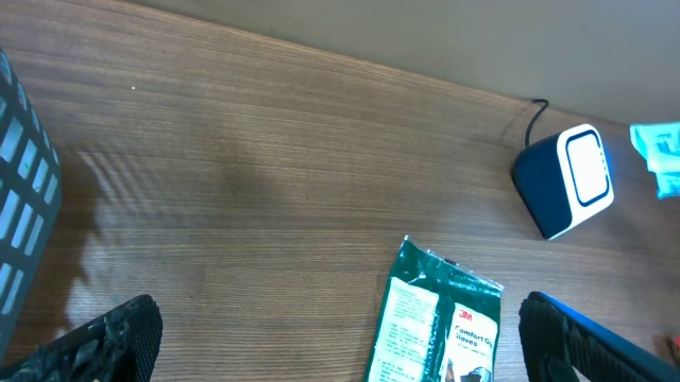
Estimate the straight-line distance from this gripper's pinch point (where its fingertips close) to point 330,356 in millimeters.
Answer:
240

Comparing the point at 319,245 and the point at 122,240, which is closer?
the point at 122,240

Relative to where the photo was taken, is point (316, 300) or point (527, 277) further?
point (527, 277)

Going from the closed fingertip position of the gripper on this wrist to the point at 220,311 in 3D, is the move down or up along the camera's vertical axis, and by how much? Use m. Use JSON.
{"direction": "down", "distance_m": 0.068}

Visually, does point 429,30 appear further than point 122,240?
Yes

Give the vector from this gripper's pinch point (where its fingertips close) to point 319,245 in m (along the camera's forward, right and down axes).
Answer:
(0.247, -0.021, 0.020)

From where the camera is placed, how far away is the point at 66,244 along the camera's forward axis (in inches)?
10.85

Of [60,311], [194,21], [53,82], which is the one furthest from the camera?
[194,21]

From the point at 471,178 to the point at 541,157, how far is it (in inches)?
3.26

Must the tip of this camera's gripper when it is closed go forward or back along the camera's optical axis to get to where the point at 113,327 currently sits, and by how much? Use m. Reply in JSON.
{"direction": "back", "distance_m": 0.018}

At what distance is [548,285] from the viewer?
0.41 metres

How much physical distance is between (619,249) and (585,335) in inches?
21.36

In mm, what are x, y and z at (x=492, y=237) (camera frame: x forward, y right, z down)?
(416, 183, 55)

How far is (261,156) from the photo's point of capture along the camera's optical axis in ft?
1.18

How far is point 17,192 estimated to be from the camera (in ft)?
0.73

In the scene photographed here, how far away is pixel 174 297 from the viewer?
0.937 ft

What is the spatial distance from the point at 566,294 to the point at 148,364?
0.47 m

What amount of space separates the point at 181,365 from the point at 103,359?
9.18 inches

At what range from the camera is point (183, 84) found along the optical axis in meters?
0.36

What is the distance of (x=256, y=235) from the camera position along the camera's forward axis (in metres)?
0.33

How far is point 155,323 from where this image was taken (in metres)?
0.09

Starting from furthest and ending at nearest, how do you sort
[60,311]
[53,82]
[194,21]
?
[194,21] → [53,82] → [60,311]

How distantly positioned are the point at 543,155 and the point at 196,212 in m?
0.39

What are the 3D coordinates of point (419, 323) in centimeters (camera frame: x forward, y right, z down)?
(33.6, 7.6, 12.8)

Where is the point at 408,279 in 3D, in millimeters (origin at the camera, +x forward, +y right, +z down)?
(353, 69, 90)

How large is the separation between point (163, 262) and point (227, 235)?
2.27 inches

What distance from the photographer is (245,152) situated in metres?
0.36
